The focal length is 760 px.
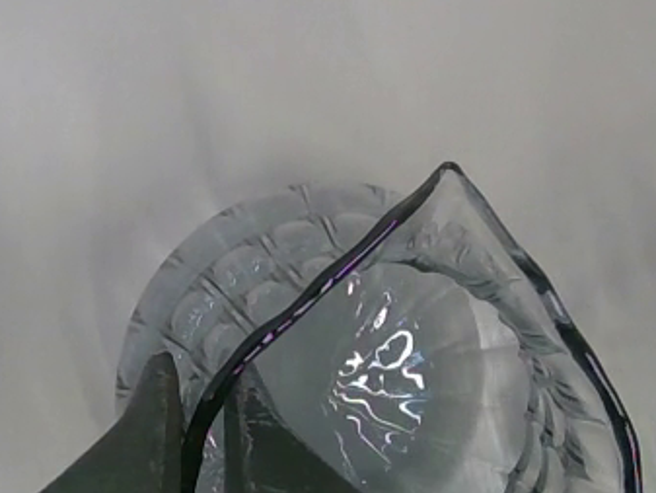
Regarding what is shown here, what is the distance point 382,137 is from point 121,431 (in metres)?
0.138

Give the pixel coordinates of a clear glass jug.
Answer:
(407, 377)

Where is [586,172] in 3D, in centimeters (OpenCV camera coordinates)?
(7.2, -2.1, 22.9)

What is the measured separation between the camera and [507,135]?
226mm

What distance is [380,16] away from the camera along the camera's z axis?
8.72 inches

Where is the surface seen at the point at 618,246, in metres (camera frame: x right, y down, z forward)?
(0.081, 0.000, 0.229)

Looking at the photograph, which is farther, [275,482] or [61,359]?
[61,359]

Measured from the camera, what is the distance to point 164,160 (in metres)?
0.211

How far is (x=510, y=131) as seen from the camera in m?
0.226

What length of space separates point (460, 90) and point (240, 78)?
62mm

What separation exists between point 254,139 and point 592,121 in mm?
96

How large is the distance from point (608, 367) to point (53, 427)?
15.9cm

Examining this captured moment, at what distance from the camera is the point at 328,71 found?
219mm

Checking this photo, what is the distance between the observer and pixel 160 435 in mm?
99

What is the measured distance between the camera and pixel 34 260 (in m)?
0.205

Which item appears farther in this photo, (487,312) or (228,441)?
(487,312)

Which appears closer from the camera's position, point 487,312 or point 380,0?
point 487,312

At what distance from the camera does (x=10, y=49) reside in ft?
0.675
